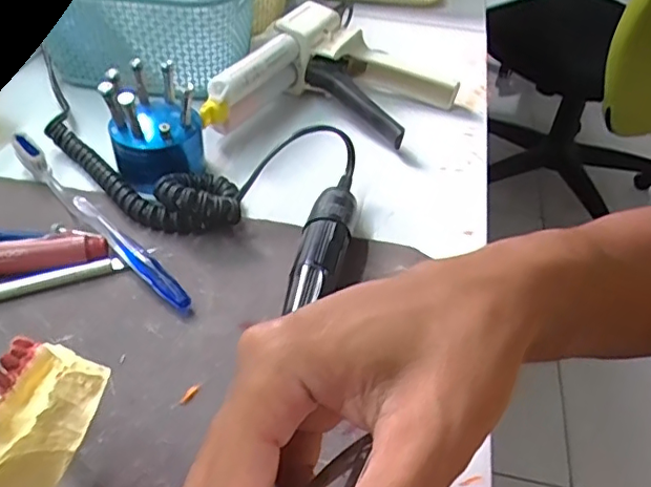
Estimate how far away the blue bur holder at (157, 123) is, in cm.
39.3
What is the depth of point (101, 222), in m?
0.348
